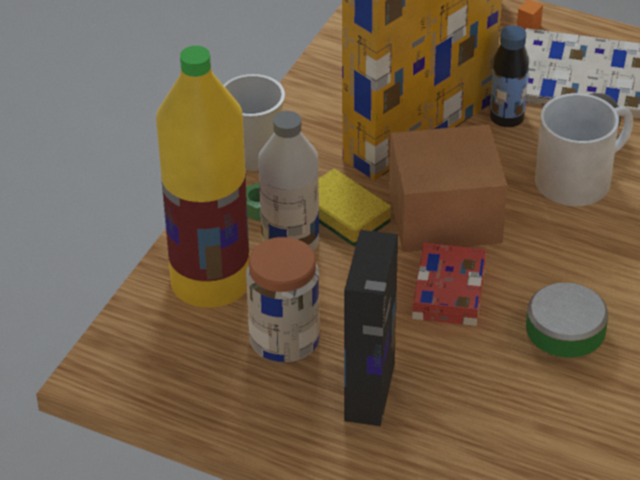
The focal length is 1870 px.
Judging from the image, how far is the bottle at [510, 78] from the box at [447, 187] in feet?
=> 0.7 ft
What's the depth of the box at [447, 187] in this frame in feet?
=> It's 6.7 ft away.
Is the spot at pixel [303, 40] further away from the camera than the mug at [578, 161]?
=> yes
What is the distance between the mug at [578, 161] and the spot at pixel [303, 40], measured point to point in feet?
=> It's about 4.9 ft.
